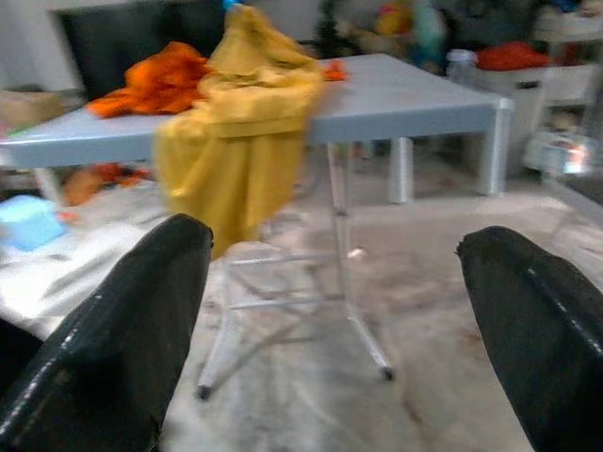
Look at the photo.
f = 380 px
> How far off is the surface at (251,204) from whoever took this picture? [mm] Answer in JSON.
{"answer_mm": 532}
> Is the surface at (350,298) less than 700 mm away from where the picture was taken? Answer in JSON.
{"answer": false}
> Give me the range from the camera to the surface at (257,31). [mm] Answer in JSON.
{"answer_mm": 648}
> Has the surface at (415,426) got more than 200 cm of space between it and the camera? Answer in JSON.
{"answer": false}
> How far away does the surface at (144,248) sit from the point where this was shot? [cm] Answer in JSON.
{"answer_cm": 7.6}
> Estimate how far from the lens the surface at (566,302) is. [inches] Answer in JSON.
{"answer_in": 2.6}
